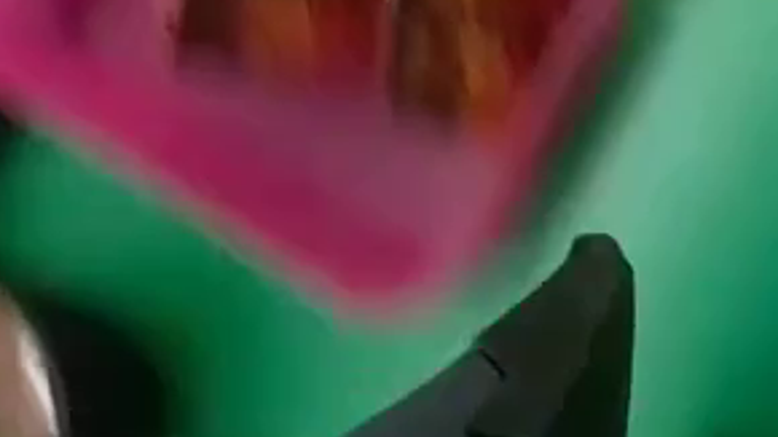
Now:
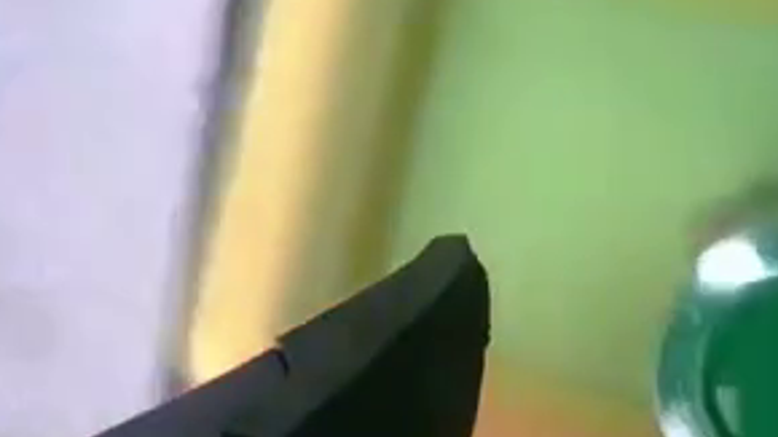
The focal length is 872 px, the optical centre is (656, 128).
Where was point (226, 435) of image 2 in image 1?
on the gripper
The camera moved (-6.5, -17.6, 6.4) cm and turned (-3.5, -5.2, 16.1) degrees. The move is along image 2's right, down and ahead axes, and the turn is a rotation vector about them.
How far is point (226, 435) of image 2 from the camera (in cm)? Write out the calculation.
Same point in image 1: it moves with the camera, so can't triangulate
Estimated depth ≈ 5.9 cm
